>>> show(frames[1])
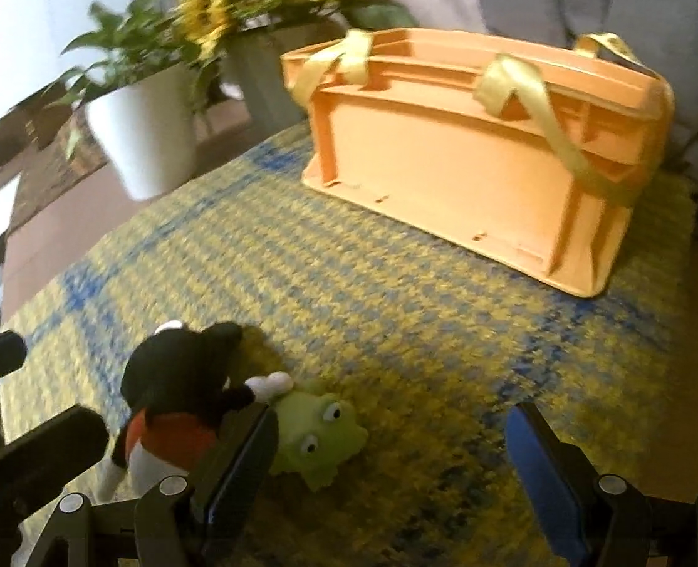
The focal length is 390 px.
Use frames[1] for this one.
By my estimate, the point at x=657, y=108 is 150 mm from the camera.
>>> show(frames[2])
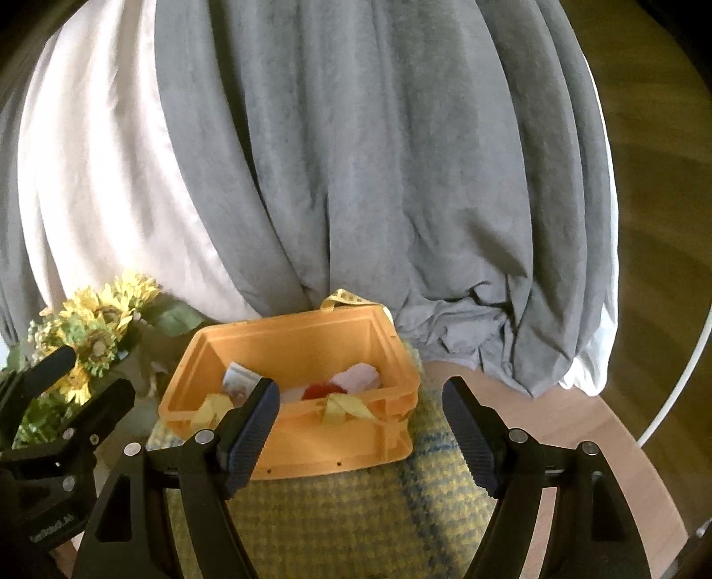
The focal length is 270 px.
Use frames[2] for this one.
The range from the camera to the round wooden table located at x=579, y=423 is 316 mm.
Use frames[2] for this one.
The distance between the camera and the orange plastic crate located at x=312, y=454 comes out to 303 mm.
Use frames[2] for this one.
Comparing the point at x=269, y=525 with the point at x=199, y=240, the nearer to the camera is the point at x=269, y=525.
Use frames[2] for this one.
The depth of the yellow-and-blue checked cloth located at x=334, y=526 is 243 mm.
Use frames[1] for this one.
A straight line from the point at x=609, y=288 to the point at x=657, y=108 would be 142 mm long.
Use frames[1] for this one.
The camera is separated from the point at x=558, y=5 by 285 mm.
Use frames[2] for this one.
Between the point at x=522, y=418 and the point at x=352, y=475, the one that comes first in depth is the point at x=352, y=475.
